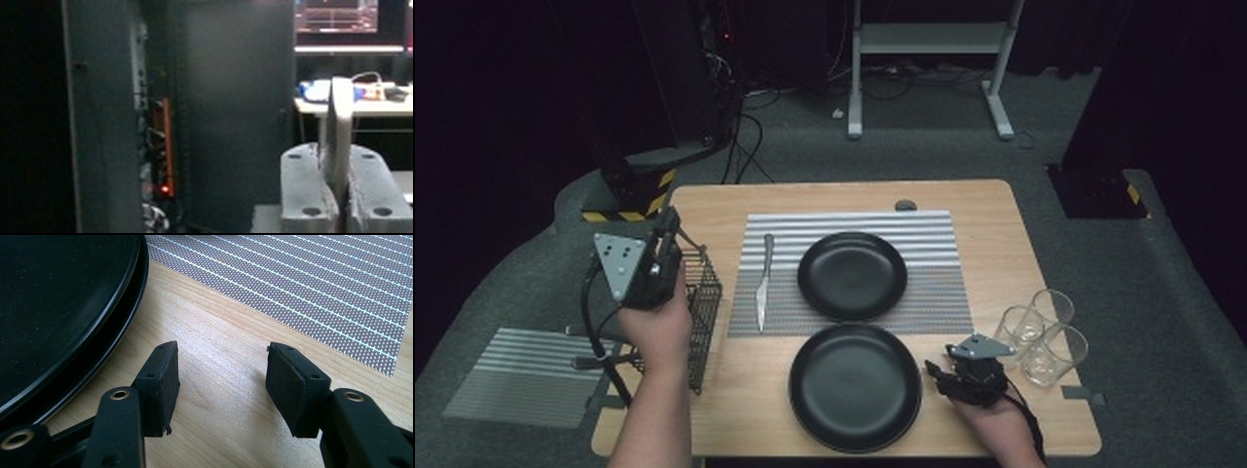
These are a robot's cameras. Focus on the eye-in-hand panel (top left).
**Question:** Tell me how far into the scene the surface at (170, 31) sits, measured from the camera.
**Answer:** Looks like 1.856 metres.

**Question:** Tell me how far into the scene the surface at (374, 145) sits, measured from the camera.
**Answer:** Looks like 1.884 metres.

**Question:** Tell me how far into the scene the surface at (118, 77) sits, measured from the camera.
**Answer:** Looks like 1.368 metres.

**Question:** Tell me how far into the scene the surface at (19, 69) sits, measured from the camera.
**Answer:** Looks like 1.216 metres.

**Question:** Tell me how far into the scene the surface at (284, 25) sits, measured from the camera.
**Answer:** Looks like 1.515 metres.

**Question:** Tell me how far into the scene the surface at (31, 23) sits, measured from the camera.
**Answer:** Looks like 1.196 metres.

